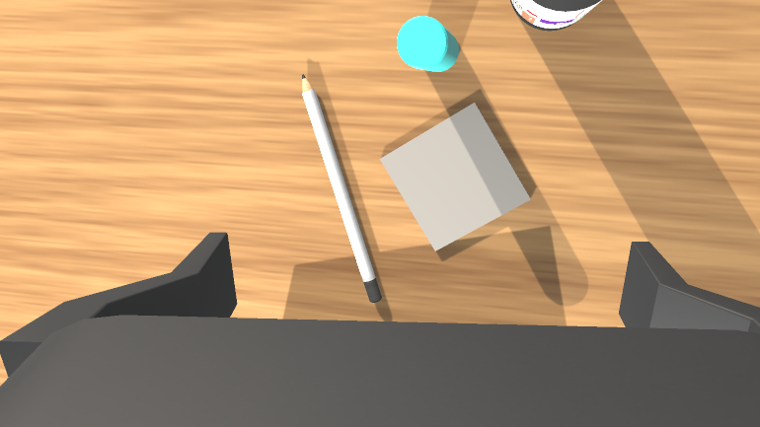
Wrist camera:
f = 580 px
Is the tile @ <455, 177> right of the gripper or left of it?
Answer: Right.
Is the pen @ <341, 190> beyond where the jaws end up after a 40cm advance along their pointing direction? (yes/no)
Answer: No.
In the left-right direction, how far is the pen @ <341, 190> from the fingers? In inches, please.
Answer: 2.0in left.
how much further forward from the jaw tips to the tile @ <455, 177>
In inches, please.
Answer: 6.6in.
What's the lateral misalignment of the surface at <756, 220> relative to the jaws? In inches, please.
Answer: 6.9in right.
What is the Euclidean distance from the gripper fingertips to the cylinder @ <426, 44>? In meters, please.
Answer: 0.132m.
